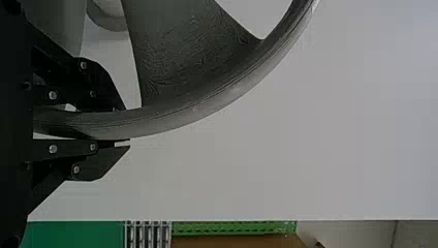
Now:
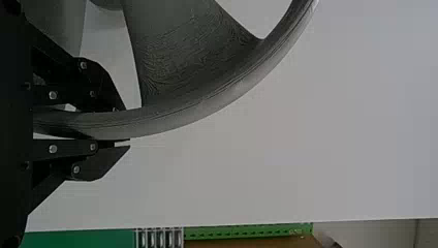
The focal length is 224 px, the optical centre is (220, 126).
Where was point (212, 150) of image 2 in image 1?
[197, 153]
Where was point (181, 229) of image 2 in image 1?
[169, 225]
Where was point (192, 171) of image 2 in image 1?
[178, 171]
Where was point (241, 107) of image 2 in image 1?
[224, 116]
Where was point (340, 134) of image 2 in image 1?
[312, 143]
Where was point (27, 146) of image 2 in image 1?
on the gripper
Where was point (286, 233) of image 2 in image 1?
[271, 231]
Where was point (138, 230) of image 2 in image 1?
[127, 224]
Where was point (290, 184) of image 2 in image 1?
[266, 186]
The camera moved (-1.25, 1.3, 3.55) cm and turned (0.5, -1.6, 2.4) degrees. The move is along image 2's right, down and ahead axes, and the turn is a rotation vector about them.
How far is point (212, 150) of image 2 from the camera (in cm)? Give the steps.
Same point in image 1: (197, 153)
Lens distortion: small
Without the rotation = (197, 153) rotated by (-0.5, 1.6, -2.4) degrees = (204, 156)
Parallax in x = 204 - 212 = -8 px, too small to triangulate
Depth by eye ≈ 30.2 cm
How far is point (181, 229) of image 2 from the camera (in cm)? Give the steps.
Same point in image 1: (169, 225)
Lens distortion: small
Without the rotation = (169, 225) rotated by (-0.5, 1.6, -2.4) degrees = (180, 229)
Parallax in x = 180 - 181 = -1 px, too small to triangulate
Depth by eye ≈ 104.6 cm
